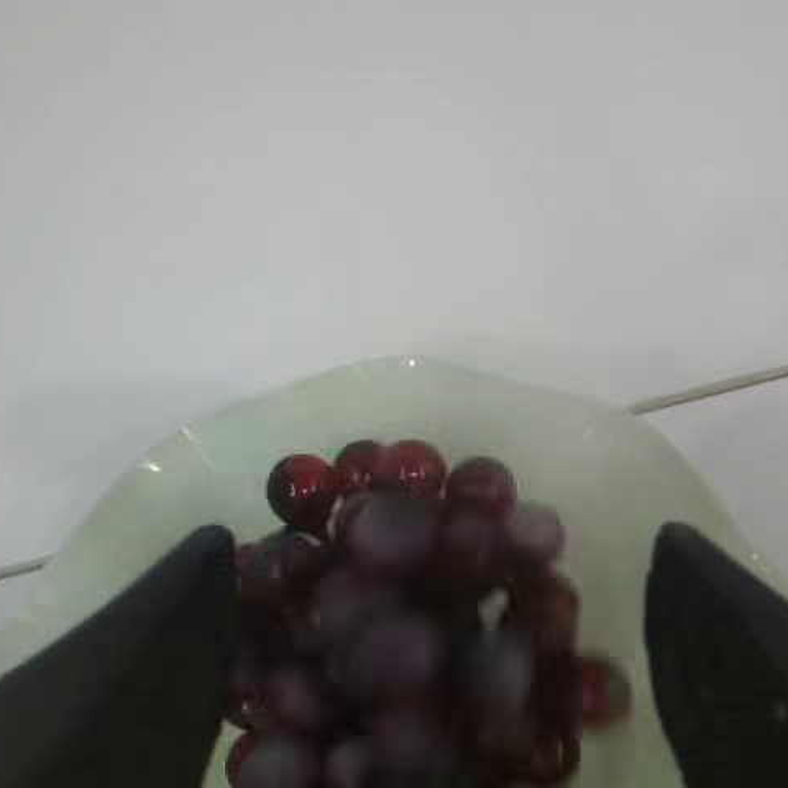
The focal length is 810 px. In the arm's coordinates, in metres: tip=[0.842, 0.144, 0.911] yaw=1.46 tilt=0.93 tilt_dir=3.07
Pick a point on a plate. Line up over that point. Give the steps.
Plate: pixel (580, 455)
Spot straight below the gripper: (460, 729)
Error right in the image: about 0.041 m
Error up in the image: about 0.081 m
Image right, in the arm's axes = (cos(yaw), sin(yaw)) = (cos(1.46), sin(1.46)) = (0.111, 0.994)
Image up, in the arm's axes = (-sin(yaw), cos(yaw)) = (-0.994, 0.111)
Move = error right * image right + error up * image up = 0.041 * (0.111, 0.994) + 0.081 * (-0.994, 0.111) = (-0.076, 0.050) m
New position = tip + move = (0.842, 0.144) + (-0.076, 0.050) = (0.766, 0.194) m
Distance to move = sqrt((-0.076)^2 + 0.050^2) = 0.091 m
Lined up before the move (within 0.02 m)? 0.091 >= 0.02, so no
